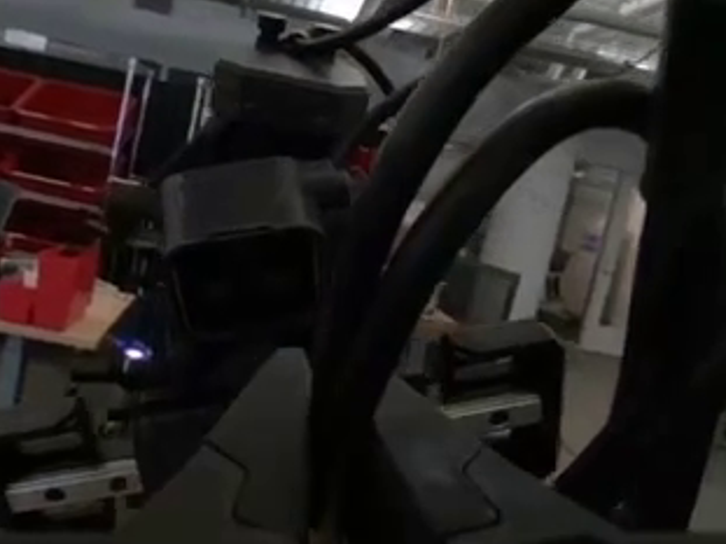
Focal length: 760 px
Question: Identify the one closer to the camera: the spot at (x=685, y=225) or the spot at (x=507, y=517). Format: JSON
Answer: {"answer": "spot at (x=507, y=517)"}

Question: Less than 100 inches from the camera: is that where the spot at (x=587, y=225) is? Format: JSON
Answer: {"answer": false}

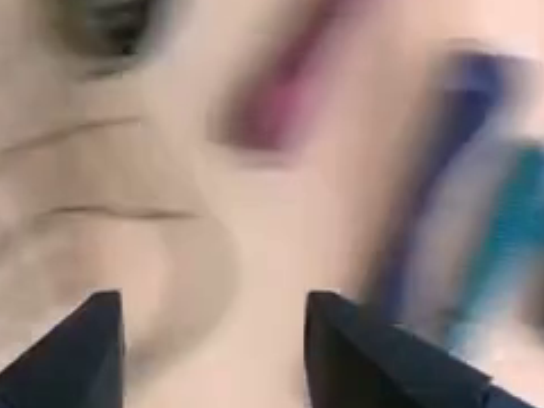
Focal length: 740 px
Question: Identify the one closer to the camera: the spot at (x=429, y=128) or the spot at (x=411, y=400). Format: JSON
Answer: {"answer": "spot at (x=411, y=400)"}

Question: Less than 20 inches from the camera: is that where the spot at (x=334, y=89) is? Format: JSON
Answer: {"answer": true}

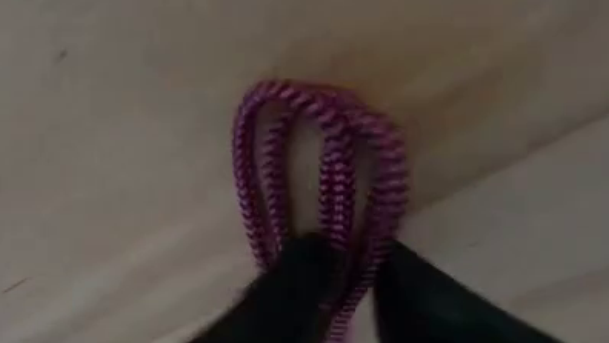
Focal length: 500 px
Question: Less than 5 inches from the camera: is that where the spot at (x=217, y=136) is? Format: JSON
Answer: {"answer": true}

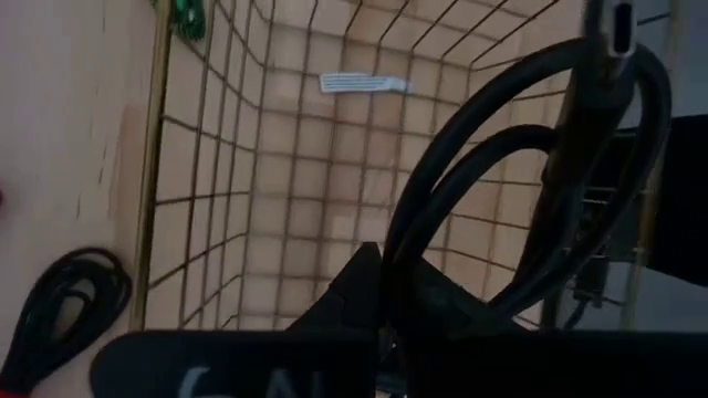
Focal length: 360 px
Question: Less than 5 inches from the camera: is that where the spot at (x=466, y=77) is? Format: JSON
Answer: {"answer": false}

